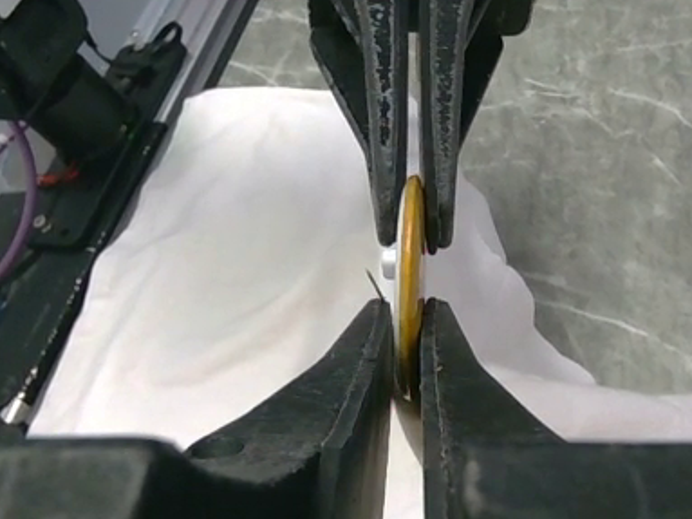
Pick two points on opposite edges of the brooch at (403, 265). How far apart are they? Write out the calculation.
Actual size ≈ 3.9 cm
Edges: (403, 190), (403, 400)
Size in pixels = 400 - 190 = 210 px
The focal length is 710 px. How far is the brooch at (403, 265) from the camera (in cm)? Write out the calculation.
Depth = focal length * actual size / size in pixels = 710 * 3.9 / 210 = 13.2 cm
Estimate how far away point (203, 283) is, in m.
0.439
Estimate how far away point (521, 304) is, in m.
0.364
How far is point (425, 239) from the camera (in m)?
0.144
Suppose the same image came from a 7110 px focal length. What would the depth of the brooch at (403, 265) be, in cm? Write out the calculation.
Depth = focal length * actual size / size in pixels = 7110 * 3.9 / 210 = 132.0 cm
